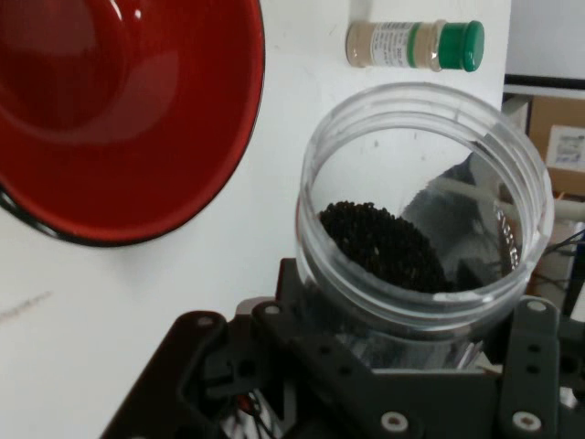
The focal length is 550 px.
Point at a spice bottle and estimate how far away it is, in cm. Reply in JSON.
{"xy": [440, 45], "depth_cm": 40.5}
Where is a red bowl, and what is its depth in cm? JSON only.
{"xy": [131, 96], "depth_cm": 27.6}
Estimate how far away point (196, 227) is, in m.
0.35
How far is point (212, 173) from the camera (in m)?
0.27
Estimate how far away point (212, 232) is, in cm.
36.0
